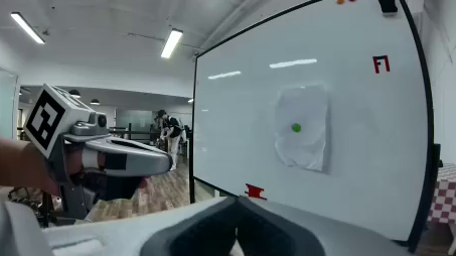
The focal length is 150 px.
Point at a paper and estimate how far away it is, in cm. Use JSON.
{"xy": [302, 107], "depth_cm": 53.4}
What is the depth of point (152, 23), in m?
3.016
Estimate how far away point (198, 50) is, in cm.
446.9
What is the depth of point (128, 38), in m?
3.351
